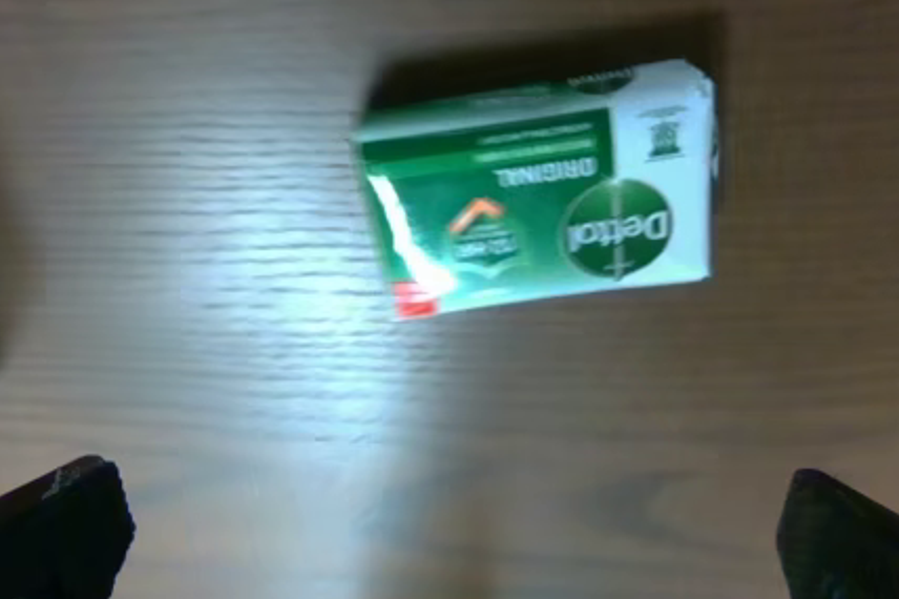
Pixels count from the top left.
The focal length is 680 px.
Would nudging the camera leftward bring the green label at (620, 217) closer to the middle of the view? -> No
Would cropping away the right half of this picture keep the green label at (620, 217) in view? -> No
